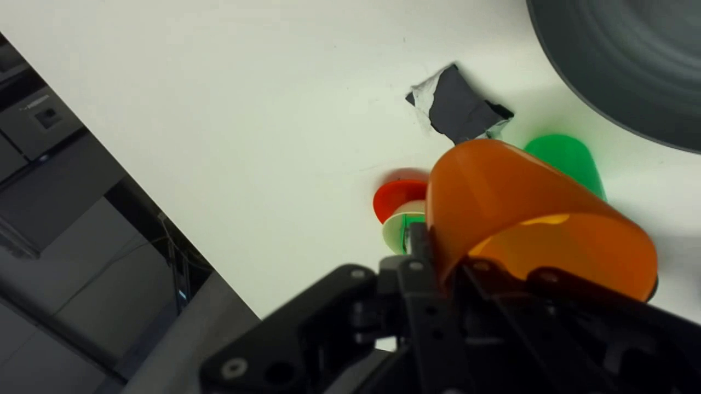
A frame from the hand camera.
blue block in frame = False
distance the surface at (574, 86) to the surface at (283, 213) (cm) = 40
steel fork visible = False
d(the surface at (206, 337), the surface at (253, 348)) (cm) = 132
the orange cup near (509, 191) depth from viewpoint (cm) = 13
